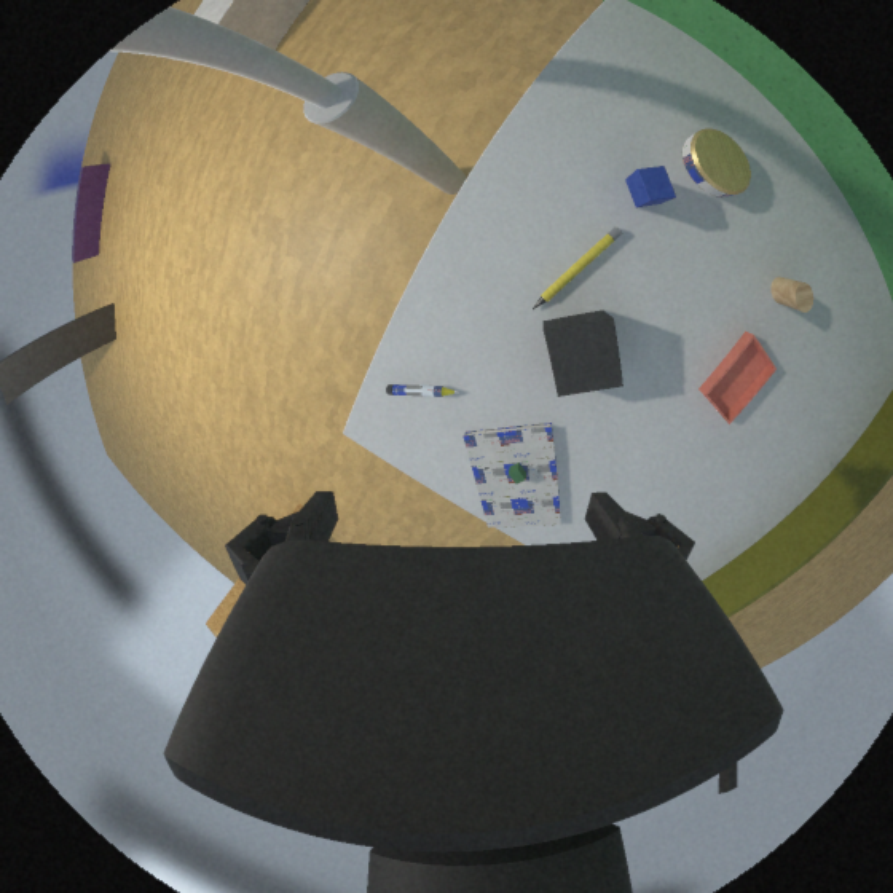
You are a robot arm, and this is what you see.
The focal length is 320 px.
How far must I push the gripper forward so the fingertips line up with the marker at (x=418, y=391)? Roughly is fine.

13 in

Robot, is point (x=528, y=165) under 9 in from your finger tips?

no

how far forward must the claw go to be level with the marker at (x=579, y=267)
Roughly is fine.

10 in

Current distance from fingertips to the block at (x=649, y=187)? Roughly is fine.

14 in

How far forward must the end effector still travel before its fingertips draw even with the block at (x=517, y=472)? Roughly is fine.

11 in

